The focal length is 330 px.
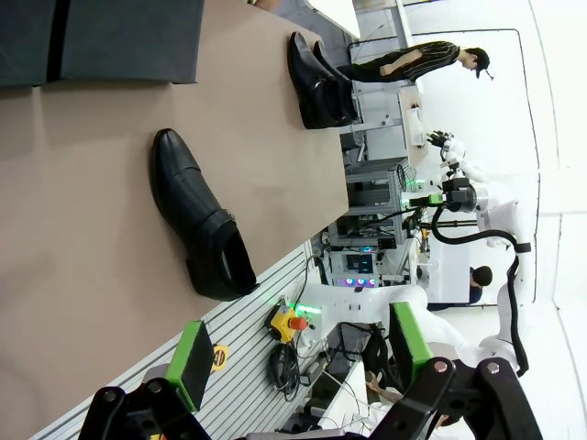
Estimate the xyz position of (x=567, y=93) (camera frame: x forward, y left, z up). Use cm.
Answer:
(255.9, -300.8, 144.1)

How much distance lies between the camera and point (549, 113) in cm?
273.2

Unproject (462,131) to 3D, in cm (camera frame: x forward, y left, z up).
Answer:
(328.1, -187.8, 103.8)

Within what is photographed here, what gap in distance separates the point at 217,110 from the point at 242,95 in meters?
0.090

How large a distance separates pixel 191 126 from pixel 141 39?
0.190m

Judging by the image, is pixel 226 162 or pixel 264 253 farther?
pixel 264 253

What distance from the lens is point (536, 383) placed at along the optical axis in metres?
2.156

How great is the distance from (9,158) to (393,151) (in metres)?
3.637

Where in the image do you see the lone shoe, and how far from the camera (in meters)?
[203, 225], 0.444 meters

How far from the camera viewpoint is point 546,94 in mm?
2696

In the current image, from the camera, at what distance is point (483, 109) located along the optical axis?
10.172 feet

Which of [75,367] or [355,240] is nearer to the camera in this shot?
[75,367]

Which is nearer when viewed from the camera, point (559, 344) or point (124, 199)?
point (124, 199)

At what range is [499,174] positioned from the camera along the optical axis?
3.221m

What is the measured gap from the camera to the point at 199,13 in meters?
0.403

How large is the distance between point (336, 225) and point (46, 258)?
2782 millimetres

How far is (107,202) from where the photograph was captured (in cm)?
38.6

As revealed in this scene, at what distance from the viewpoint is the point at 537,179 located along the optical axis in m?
3.002
